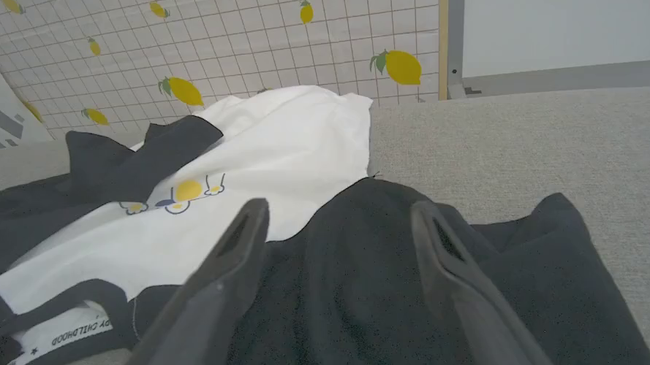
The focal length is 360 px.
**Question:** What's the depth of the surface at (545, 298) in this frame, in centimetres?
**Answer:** 16.8

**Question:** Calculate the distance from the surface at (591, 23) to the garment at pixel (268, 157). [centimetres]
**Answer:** 99.1

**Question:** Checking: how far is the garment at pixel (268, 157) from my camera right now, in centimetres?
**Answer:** 32.4

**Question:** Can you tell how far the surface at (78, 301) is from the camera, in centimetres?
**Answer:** 23.5

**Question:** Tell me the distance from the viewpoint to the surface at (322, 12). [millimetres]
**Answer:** 803

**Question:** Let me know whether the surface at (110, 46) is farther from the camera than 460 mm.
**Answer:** Yes

